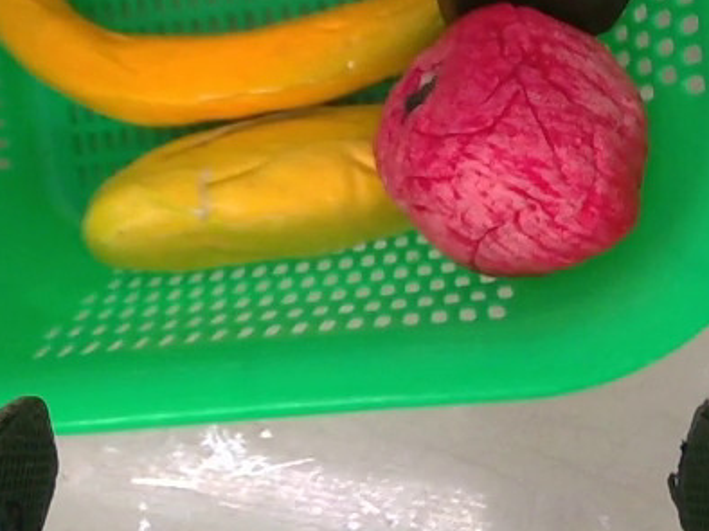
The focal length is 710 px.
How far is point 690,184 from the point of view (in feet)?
0.550

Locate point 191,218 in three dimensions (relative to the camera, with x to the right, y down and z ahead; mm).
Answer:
(-50, -14, 216)

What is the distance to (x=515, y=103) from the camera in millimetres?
159

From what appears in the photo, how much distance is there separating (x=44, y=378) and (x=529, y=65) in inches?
5.89

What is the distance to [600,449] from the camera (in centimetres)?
27.0

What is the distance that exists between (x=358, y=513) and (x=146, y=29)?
7.90 inches

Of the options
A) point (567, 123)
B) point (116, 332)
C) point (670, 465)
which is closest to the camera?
point (567, 123)

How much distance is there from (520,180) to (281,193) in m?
0.082

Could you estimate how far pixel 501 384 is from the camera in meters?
0.171

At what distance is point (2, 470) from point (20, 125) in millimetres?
198

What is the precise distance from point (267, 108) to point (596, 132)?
0.358 ft

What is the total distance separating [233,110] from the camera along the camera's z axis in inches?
8.91

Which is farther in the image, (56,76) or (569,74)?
(56,76)

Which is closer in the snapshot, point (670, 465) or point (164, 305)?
point (164, 305)

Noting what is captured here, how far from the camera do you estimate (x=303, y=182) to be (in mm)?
214

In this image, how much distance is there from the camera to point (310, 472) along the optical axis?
284 mm

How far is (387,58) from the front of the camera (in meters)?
0.220

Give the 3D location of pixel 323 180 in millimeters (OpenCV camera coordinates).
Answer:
(-9, -26, 214)

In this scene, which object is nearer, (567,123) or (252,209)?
(567,123)

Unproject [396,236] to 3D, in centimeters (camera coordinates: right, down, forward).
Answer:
(1.3, -0.9, 22.3)

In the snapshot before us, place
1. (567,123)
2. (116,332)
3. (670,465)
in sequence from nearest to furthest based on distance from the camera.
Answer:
(567,123), (116,332), (670,465)

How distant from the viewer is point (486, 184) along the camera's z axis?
16.1cm

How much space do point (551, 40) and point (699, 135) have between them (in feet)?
0.139
